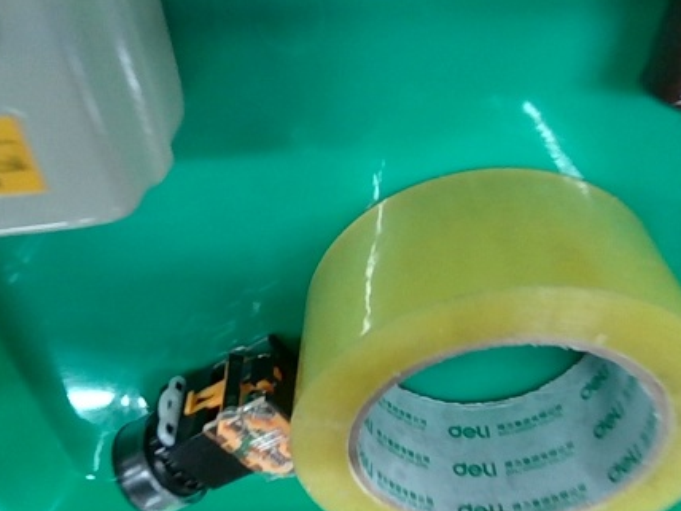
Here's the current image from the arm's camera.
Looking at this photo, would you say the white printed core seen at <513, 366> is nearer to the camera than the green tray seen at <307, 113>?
No.

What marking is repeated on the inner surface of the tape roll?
Green printed lettering reading "deli".

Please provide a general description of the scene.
A large roll of yellowish transparent tape rests on a glossy green surface beside a small black component with orange parts. A grey object bearing an orange-yellow label is partly visible at the upper left. Part of a dark object appears at the upper right edge.

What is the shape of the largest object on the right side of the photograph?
It is a thick, hollow ring.

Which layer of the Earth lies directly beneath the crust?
The mantle.

